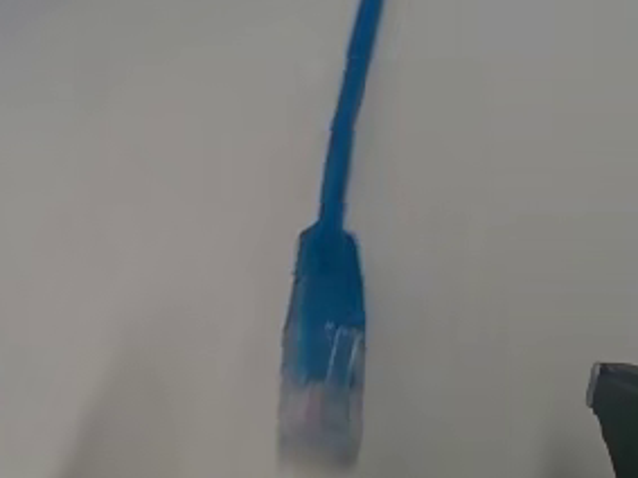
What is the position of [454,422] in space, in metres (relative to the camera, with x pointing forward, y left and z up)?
(0.134, -0.020, -0.028)

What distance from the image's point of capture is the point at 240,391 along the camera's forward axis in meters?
0.144

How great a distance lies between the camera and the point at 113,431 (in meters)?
0.144

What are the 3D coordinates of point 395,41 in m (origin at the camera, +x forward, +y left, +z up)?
(0.187, -0.015, 0.040)

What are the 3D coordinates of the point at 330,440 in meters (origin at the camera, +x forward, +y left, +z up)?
(0.136, -0.002, -0.031)

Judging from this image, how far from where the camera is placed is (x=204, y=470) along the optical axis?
137 millimetres

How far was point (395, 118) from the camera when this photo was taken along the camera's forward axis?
0.569 feet

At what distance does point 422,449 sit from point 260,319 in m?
0.036

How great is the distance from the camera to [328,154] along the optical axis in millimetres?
171

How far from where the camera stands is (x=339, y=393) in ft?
0.455

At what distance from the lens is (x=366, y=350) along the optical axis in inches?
5.68

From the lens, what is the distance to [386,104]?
0.577 feet

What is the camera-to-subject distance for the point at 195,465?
0.453 ft
